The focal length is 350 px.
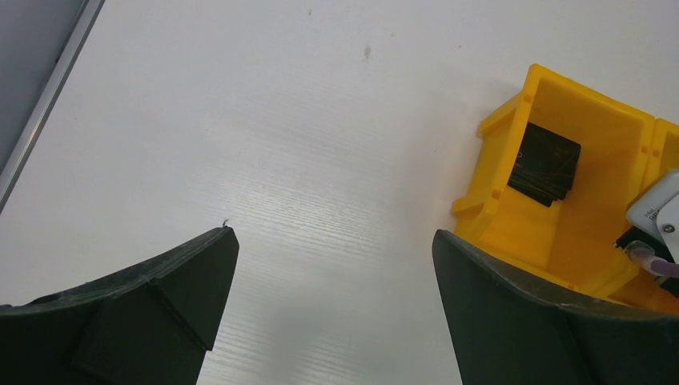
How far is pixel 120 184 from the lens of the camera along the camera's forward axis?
1.022ft

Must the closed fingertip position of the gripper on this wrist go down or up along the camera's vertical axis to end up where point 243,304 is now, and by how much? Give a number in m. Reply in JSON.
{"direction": "down", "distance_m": 0.078}

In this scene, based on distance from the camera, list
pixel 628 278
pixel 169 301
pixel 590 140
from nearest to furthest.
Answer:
pixel 169 301 → pixel 628 278 → pixel 590 140

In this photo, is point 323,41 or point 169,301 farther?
point 323,41

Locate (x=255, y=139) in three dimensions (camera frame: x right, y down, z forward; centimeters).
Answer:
(-8.6, -5.5, 33.3)

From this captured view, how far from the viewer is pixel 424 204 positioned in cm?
34.0

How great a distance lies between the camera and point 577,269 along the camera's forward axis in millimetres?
296

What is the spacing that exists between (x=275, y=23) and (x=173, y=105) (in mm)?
134

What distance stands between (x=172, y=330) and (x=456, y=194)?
0.978 ft

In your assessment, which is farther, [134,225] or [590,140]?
[590,140]

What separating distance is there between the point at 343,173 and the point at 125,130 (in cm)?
20.7

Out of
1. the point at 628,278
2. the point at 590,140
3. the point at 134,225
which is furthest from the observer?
the point at 590,140

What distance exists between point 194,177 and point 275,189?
7.5cm

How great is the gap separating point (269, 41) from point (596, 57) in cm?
36.9

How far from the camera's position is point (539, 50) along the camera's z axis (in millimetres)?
388

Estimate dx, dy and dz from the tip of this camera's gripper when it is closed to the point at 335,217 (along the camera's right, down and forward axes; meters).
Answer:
(-0.003, 0.003, 0.178)

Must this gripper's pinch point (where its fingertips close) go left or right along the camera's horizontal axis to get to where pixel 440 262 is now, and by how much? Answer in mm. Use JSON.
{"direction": "right", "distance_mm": 43}

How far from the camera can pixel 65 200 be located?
0.996ft

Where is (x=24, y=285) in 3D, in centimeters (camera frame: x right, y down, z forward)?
(-26.8, 7.4, 28.8)

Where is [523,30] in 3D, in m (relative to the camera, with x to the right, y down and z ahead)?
(0.203, -0.189, 0.391)

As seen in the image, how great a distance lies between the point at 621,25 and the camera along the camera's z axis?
0.406 m

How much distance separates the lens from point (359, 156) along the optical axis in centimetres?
34.2

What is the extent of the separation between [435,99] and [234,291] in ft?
0.896

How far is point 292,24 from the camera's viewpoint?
36.1 cm

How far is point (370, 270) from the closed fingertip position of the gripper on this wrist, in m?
0.182

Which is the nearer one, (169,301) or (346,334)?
(169,301)

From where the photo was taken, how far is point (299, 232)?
0.321 metres
